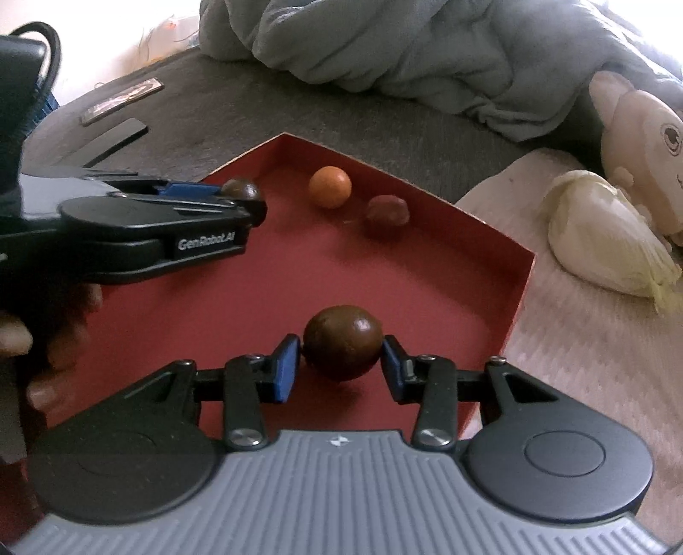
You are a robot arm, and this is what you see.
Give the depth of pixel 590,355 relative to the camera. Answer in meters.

0.179 meters

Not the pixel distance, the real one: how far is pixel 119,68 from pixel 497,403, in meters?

1.709 meters

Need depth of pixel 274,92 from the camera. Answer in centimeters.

39.4 centimeters

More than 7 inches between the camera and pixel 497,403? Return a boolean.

false

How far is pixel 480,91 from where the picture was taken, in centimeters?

34.9 centimeters

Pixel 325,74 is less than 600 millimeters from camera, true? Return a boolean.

true

